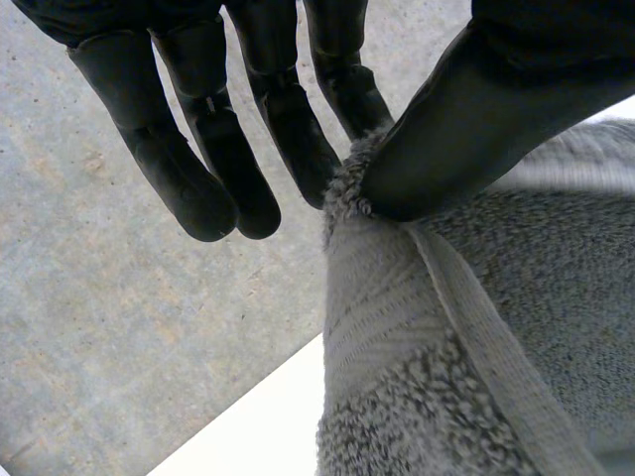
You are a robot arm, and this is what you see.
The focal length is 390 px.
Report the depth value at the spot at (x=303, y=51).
65.2 centimetres

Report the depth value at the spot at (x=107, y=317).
55.7 centimetres

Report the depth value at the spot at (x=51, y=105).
54.6 centimetres

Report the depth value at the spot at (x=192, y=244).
59.4 centimetres

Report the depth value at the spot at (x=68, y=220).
54.8 centimetres

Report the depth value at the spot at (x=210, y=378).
59.5 centimetres

